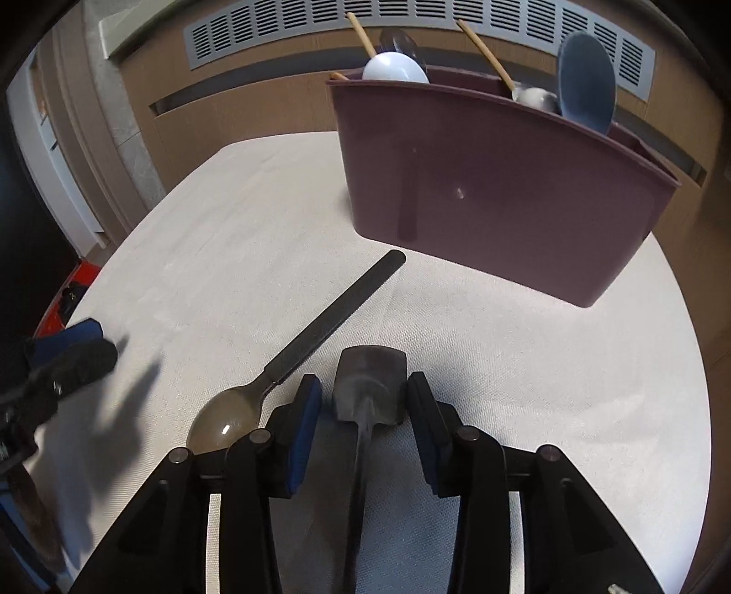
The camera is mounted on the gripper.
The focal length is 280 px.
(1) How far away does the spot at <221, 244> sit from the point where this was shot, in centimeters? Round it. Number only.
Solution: 19
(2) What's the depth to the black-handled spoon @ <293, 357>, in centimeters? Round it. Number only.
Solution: 13
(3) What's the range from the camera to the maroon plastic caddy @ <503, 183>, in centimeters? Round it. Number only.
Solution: 11
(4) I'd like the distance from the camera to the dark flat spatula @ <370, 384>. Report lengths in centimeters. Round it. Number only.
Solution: 10
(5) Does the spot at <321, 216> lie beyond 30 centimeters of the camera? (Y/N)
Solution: N
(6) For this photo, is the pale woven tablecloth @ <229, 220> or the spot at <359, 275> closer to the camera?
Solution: spot at <359, 275>
